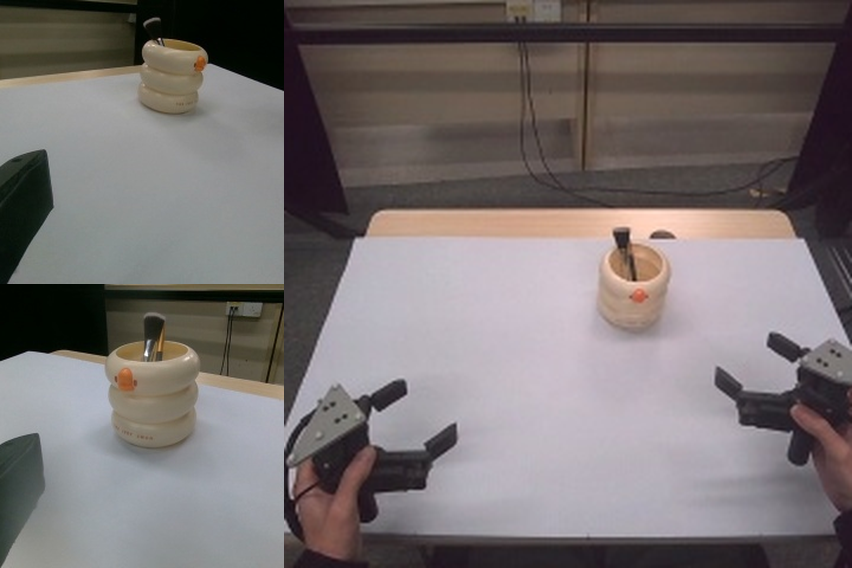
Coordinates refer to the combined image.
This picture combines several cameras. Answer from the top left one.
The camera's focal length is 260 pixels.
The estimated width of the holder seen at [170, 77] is 9.5 centimeters.
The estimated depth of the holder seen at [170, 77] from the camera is 37.2 centimeters.
